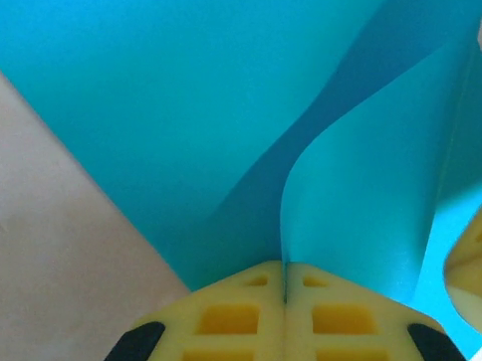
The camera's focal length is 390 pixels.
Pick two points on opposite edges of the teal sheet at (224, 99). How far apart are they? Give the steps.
Physical size ≈ 10.1 cm
Endpoints: (27, 99), (459, 99)
Size in the image = 459 - 27 = 432 px
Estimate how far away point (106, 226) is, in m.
0.078
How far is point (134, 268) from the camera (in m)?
0.081
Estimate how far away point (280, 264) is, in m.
0.088
